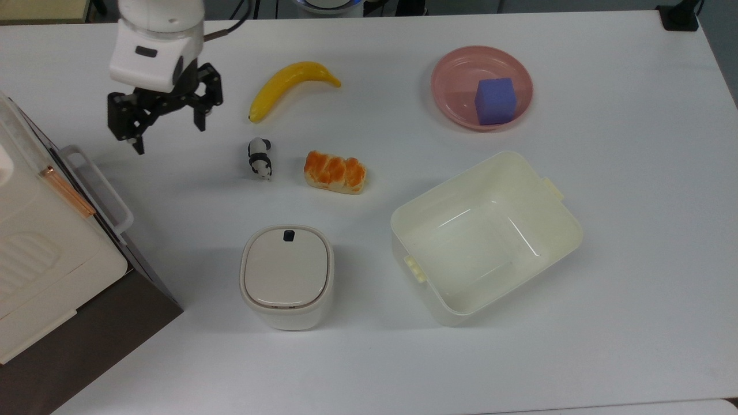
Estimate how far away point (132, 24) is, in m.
0.531
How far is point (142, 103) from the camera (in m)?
0.630
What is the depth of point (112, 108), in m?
0.621
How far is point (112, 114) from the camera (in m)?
0.631
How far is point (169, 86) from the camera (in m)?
0.539
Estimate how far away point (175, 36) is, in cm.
54.2
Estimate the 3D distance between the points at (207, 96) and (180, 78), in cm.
11.7
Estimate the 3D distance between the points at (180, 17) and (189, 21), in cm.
1.3
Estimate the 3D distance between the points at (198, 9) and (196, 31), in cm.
2.4
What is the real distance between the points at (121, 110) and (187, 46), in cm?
12.9
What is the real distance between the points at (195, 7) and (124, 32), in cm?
7.7
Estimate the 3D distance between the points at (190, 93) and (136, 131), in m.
0.085
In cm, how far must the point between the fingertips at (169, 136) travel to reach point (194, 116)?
4.6
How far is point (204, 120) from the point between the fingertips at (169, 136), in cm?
5.4
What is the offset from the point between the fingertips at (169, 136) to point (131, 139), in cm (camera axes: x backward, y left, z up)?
5.7, 2.7, -1.1
